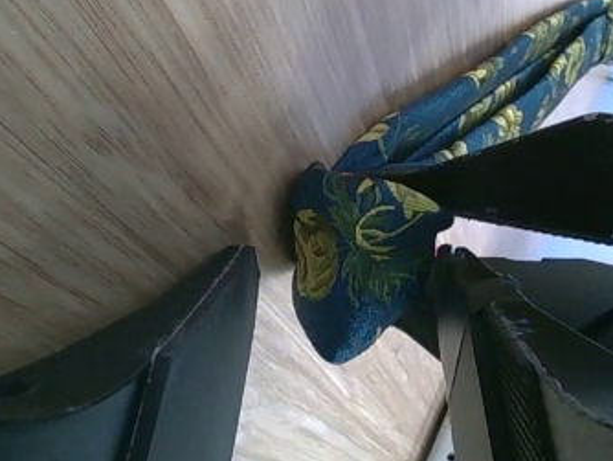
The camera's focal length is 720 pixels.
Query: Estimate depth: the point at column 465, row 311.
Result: Approx. 0.118 meters.
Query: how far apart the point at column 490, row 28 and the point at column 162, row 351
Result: Approx. 0.221 meters.
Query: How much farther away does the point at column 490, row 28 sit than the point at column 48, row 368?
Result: Approx. 0.186 meters.
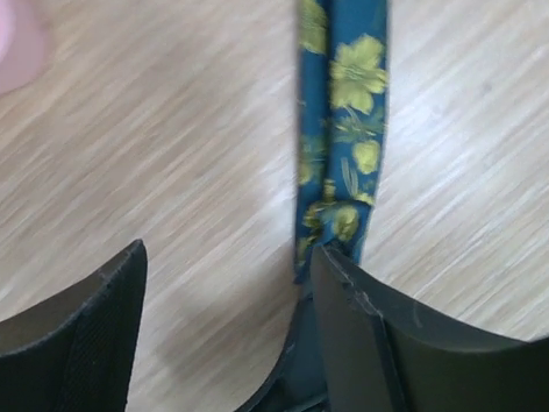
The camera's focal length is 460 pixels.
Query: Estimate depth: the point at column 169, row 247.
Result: Approx. 0.290 meters.
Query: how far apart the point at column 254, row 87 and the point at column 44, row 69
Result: Approx. 0.126 meters.
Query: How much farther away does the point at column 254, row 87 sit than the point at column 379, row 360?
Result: Approx. 0.196 meters.
